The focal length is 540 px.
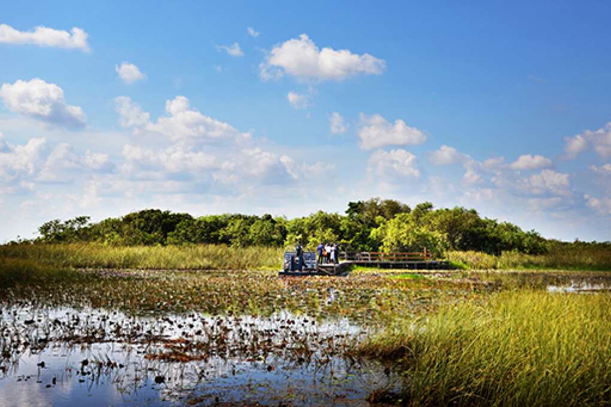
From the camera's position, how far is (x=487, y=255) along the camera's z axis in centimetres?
4453

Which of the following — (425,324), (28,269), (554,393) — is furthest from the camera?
(28,269)

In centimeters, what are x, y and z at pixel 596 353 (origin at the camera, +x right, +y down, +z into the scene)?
(426, 220, 791)

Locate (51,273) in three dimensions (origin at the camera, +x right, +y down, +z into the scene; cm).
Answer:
(-1049, 290, 2227)

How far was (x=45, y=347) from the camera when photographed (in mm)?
10758

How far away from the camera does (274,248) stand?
1756 inches

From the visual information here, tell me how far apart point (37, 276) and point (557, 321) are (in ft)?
60.7

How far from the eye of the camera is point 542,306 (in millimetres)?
11383

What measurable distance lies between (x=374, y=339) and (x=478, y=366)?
114 inches

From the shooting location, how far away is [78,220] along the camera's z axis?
53.4 metres

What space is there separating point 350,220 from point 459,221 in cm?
1335

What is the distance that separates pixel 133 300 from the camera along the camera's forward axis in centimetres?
1741

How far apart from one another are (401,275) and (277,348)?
73.3 feet

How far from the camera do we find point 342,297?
19.4 meters

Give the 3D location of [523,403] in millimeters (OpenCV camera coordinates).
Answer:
(2776, 2555, 6883)

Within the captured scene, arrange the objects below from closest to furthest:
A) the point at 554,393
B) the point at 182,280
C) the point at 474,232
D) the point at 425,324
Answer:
the point at 554,393, the point at 425,324, the point at 182,280, the point at 474,232

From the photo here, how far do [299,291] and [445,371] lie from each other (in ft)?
45.3

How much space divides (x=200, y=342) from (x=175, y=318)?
347cm

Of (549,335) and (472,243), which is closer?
(549,335)

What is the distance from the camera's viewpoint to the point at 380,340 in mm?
10414

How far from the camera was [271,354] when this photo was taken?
405 inches

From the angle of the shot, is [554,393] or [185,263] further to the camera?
[185,263]

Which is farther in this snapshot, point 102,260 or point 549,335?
point 102,260
